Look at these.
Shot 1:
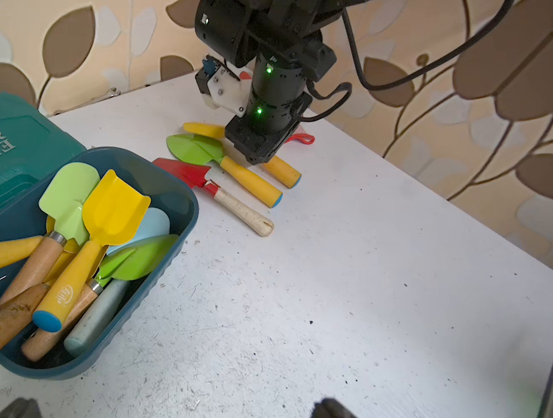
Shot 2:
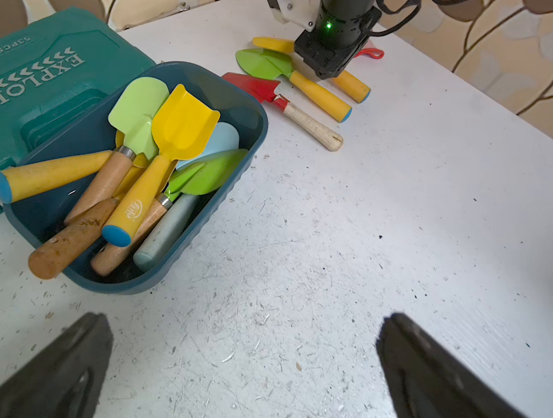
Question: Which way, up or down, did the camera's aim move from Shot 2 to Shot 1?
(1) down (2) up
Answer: 2

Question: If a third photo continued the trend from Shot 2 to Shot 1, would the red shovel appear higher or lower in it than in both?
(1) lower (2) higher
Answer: 1

